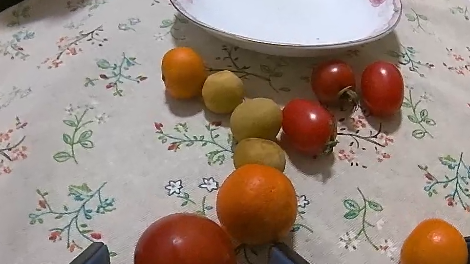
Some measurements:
Query: Holding the camera still, in which sideways direction must the cloth at <39, 138> be moved to be centred in the image?
Result: right
Query: As seen in the frame, should the cloth at <39, 138> be carried up or down to reach the small orange at <256, 198>?
Result: down
Query: On the screen, which way vertically is the large tomato at <185, 257> from the cloth at <39, 138>? Up or down?
Result: down
Query: To get the small orange at <256, 198> over to the tangerine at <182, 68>, would it have to go right or left in the image?
Result: left
Query: Which is it in the photo: is the large tomato at <185, 257> to the left or to the right of the cloth at <39, 138>?
Result: right
Query: Can you tell me if the small orange at <256, 198> is too wide for a gripper that opens to 20 mm? (Y/N)
Result: Y
Query: With respect to the large tomato at <185, 257>, where is the cloth at <39, 138> in depth from the camera: closer or farther?
Result: farther
Query: I'm curious, is the tangerine narrower than 10 mm? (Y/N)
Result: N
